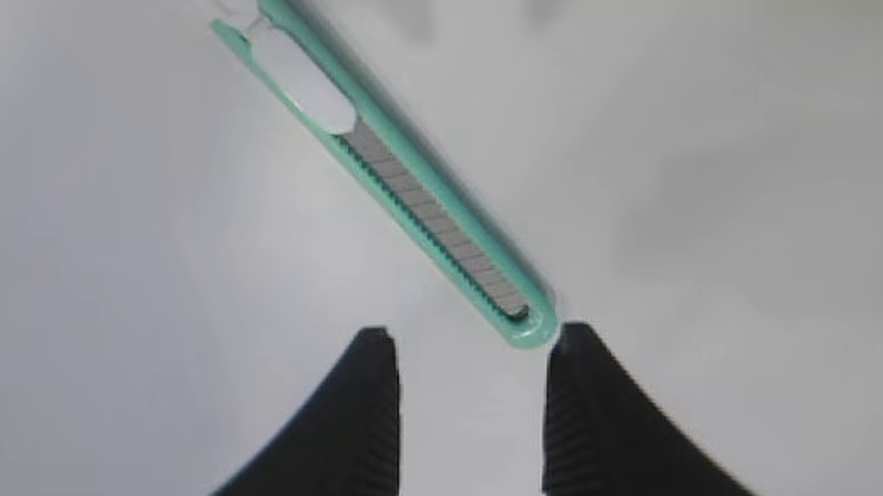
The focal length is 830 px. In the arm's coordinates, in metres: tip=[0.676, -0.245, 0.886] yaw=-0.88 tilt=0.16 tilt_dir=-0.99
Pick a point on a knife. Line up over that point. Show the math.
Knife: at (381, 163)
Where the gripper would land: (408, 134)
Error right in the picture: about -0.007 m
Error up in the picture: about -0.007 m
Picture right, in the arm's axes = (cos(yaw), sin(yaw)) = (cos(-0.88), sin(-0.88)) = (0.637, -0.771)
Picture up, in the arm's axes = (-sin(yaw), cos(yaw)) = (0.771, 0.637)
Move = error right * picture right + error up * picture up = -0.007 * (0.637, -0.771) + (-0.007) * (0.771, 0.637) = (-0.010, 0.001) m
New position = tip + move = (0.676, -0.245) + (-0.010, 0.001) = (0.666, -0.244) m
Distance to move = sqrt((-0.010)^2 + 0.001^2) = 0.010 m
Already lined up (within 0.02 m)? 0.010 < 0.02, so yes
